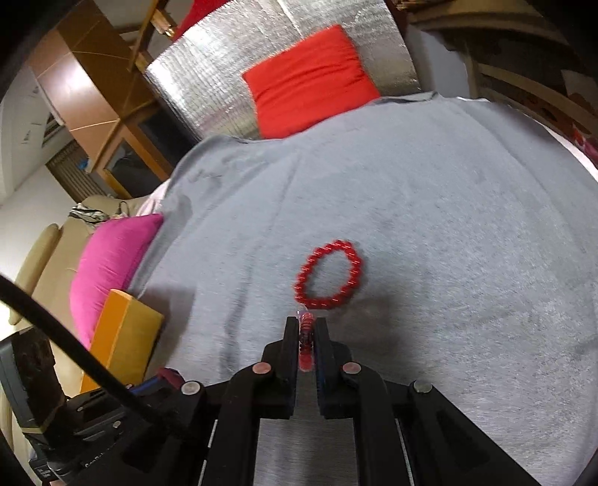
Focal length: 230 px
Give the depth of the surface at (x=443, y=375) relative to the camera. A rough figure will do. 112 millimeters from the camera.
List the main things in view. Beaded bracelet, cushions, grey cloth, box, sofa, gripper
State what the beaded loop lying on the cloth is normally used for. Wearing as jewellery
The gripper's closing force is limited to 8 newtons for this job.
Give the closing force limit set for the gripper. 8 newtons
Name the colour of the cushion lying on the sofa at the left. The cushion on the sofa is bright pink.
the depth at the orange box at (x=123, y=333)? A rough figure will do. It's about 235 millimeters away.
